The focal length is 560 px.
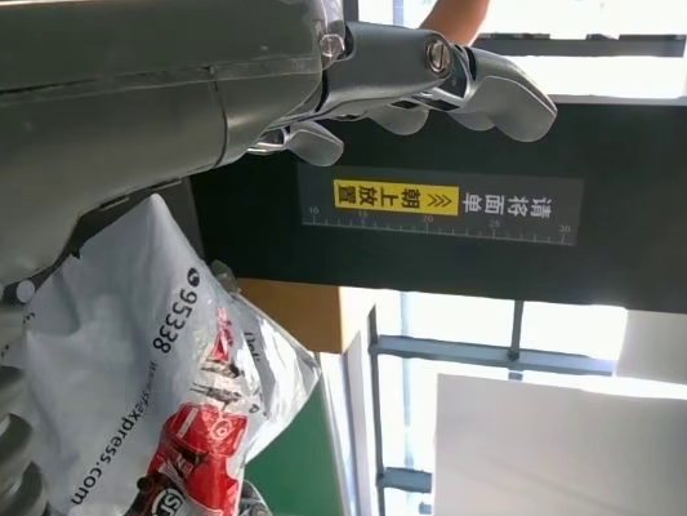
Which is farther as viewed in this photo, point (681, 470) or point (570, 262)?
point (681, 470)

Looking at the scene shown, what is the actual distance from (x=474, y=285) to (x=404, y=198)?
0.232 ft

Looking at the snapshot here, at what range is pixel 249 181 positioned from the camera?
36.8cm

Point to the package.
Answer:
(154, 395)

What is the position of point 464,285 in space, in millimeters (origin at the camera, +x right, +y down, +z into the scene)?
(77, 18, 345)

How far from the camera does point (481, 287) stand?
0.34m

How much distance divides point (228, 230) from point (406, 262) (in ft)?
0.41

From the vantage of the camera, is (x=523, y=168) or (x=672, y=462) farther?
(x=672, y=462)

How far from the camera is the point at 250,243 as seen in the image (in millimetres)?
388

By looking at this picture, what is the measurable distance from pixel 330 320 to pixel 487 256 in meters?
0.19

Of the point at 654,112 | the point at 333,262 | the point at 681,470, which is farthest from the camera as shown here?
the point at 681,470

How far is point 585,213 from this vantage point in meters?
0.30

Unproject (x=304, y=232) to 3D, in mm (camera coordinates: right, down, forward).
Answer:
(-24, -16, 370)

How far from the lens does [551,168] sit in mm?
299

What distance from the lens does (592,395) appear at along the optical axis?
227.6 centimetres

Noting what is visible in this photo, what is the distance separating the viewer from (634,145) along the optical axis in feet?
0.91

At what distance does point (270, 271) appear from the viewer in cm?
39.2

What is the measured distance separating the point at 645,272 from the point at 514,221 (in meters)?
0.08
